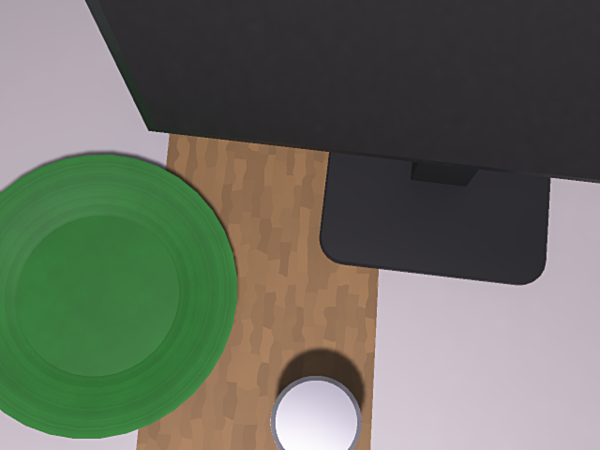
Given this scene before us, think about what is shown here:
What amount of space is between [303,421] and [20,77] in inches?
18.13

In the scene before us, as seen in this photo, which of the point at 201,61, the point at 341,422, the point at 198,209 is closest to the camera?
the point at 201,61

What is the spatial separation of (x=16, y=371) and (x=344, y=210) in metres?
0.343

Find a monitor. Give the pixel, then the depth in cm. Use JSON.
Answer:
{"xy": [389, 104], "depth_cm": 63.5}

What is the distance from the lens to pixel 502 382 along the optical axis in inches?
32.12

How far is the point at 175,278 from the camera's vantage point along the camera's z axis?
829mm

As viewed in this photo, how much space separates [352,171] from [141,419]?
1.013ft

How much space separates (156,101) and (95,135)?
0.660ft

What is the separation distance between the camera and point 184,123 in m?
0.731

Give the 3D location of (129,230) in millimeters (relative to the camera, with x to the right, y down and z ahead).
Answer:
(-165, 5, 840)

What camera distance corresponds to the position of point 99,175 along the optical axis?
84.0 cm

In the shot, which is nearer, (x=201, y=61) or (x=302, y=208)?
(x=201, y=61)

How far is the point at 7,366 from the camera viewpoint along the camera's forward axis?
0.801 metres

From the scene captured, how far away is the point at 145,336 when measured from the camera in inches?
32.16

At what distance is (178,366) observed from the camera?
2.632 ft

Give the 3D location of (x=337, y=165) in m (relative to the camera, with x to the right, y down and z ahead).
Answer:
(0.036, -0.059, 0.850)

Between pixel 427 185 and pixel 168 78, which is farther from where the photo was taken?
pixel 427 185

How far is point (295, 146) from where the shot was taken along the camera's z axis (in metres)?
0.759
